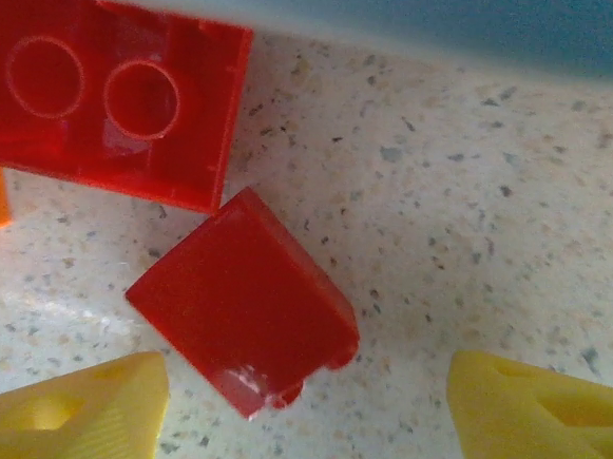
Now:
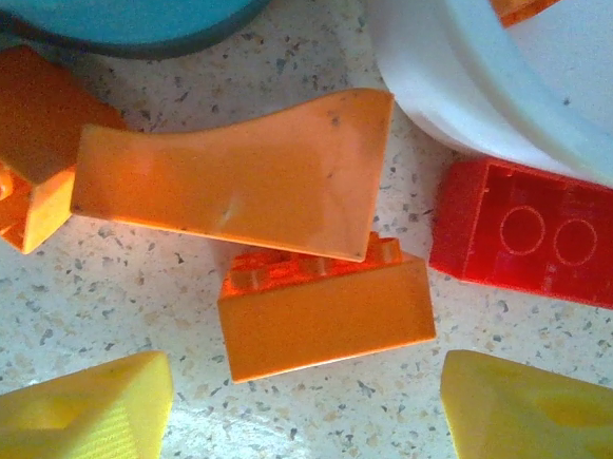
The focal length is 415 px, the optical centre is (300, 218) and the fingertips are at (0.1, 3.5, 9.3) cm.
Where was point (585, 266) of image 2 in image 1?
[165, 141]
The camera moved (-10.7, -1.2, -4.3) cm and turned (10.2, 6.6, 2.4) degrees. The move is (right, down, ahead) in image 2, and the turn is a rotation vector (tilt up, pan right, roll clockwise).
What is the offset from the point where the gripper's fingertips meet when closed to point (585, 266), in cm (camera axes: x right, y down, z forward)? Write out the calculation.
Same point in image 1: (165, 141)
Lens distortion: small
With the camera's turn undone = (165, 141) rotated by (-10.2, -6.6, -2.4) degrees = (111, 221)
Disparity in x = 111 - 585 = -474 px
Pixels from centre = 111 - 300 = -189 px
Depth = (focal length * move right - pixels from centre * move ahead) / disparity = (415 * (-10.7) - (-189) * (-4.3)) / (-474) = (-4440.5 - 812.7) / (-474) = -5253.2 / (-474) = 11.1 cm
Right of the camera = (x - centre x) * depth / focal length = (585 - 300) * 11.1 / 415 = 7.6 cm
Down from the camera = (y - centre y) * depth / focal length = (266 - 218) * 11.1 / 415 = 1.3 cm
From the fingertips = (right, down, depth) - fingertips = (7.6, 1.3, 11.1) - (0.1, 3.5, 9.3) = (7.5, -2.2, 1.8) cm
Would closing now pinch that exact spot? no
